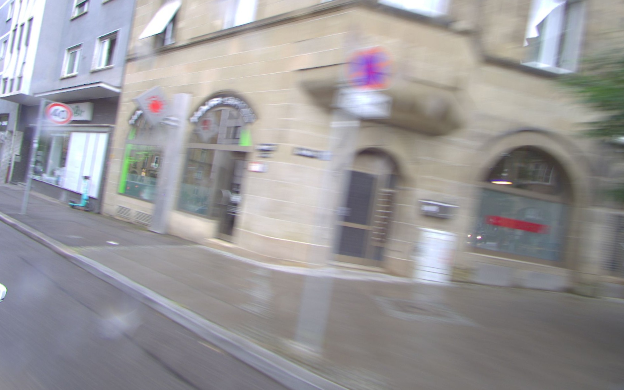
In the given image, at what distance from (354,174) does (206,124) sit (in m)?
4.85

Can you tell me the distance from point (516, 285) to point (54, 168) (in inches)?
772

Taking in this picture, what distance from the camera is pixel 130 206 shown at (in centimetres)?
1061

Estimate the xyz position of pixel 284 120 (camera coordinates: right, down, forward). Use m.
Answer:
(-0.58, -1.53, 7.09)

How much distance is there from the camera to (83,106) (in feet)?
46.3

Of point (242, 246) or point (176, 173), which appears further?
point (176, 173)

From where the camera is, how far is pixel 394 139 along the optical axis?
23.8 ft

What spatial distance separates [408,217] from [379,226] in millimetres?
697

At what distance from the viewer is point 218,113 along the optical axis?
8845 millimetres

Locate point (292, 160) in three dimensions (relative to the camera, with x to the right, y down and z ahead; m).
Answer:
(-0.42, -0.69, 6.98)

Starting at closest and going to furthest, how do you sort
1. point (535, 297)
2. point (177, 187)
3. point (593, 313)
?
point (593, 313), point (535, 297), point (177, 187)

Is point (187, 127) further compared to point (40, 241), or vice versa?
point (187, 127)

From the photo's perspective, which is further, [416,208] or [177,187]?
[177,187]

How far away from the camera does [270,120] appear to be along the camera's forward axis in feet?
24.1

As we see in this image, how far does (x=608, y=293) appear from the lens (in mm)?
7851

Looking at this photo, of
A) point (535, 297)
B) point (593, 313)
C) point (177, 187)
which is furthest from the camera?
point (177, 187)

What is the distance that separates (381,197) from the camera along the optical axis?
7.52 metres

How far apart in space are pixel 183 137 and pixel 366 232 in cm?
562

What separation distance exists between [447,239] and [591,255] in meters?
3.73

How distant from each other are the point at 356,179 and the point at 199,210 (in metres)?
4.11

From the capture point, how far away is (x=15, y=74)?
1673 centimetres

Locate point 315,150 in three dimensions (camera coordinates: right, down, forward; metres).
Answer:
(0.08, -0.91, 7.04)

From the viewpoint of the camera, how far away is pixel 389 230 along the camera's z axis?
7.58m
